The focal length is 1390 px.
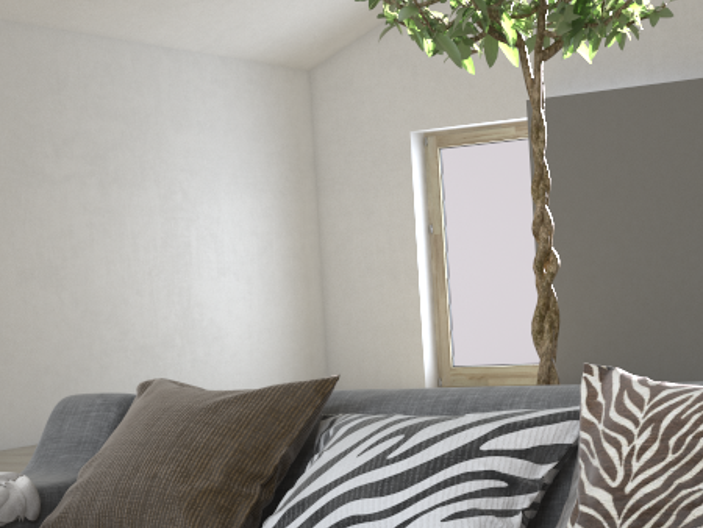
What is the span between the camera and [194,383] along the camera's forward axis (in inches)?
425

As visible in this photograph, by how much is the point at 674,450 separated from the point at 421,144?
989cm

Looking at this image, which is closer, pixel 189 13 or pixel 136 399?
pixel 136 399

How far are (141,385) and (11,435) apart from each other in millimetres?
6861

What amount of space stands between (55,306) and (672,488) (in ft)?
27.5

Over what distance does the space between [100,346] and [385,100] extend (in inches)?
124

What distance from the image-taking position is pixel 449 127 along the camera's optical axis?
11278 millimetres

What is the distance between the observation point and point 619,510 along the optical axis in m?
1.79

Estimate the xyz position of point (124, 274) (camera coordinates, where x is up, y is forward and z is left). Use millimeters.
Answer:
(-73, 10303, 1569)

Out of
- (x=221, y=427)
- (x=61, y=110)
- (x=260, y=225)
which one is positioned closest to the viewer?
(x=221, y=427)

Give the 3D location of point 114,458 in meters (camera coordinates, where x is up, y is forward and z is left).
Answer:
(-0.35, 2.60, 0.41)

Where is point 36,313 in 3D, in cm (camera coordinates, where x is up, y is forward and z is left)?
(-32, 968, 202)

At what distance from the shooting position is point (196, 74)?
1100 cm

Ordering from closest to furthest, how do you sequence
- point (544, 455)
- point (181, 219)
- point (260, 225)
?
point (544, 455)
point (181, 219)
point (260, 225)

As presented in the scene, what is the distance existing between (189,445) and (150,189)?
818 centimetres

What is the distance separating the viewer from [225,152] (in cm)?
1121

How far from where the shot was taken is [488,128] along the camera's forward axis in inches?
444

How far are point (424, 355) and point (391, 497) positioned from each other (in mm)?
9336

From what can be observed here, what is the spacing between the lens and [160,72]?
1070 cm

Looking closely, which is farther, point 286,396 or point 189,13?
point 189,13

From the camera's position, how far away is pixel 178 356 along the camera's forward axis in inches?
420

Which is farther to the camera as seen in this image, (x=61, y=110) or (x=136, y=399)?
(x=61, y=110)

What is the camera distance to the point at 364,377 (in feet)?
38.8
